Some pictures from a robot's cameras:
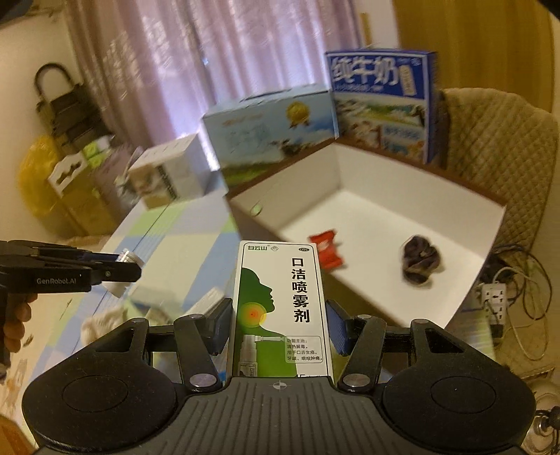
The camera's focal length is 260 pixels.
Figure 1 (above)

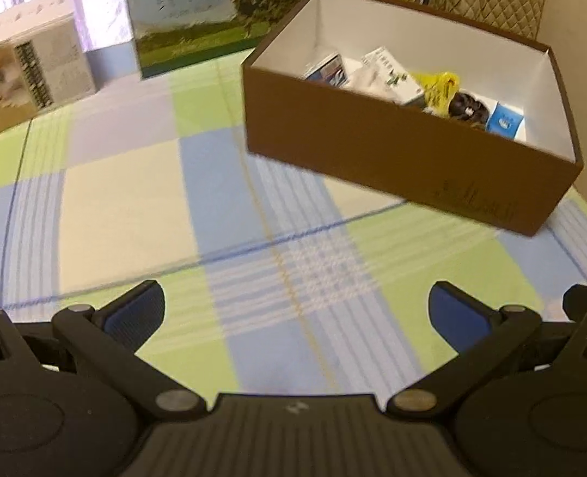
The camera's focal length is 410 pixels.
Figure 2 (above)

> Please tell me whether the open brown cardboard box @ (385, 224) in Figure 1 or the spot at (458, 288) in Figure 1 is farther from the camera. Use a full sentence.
Between the open brown cardboard box @ (385, 224) in Figure 1 and the spot at (458, 288) in Figure 1, the more distant from the lens is the open brown cardboard box @ (385, 224) in Figure 1.
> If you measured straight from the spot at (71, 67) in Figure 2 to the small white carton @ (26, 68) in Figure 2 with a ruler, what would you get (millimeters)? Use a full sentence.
In the real scene, the spot at (71, 67) in Figure 2 and the small white carton @ (26, 68) in Figure 2 are separated by 67 mm, point to point.
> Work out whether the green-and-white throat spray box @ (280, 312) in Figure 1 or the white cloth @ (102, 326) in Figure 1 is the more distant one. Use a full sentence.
Depth comparison of the green-and-white throat spray box @ (280, 312) in Figure 1 and the white cloth @ (102, 326) in Figure 1: the farther is the white cloth.
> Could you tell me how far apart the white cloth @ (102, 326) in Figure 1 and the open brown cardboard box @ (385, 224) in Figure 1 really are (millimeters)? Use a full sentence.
Between the white cloth @ (102, 326) in Figure 1 and the open brown cardboard box @ (385, 224) in Figure 1, the distance is 517 mm.
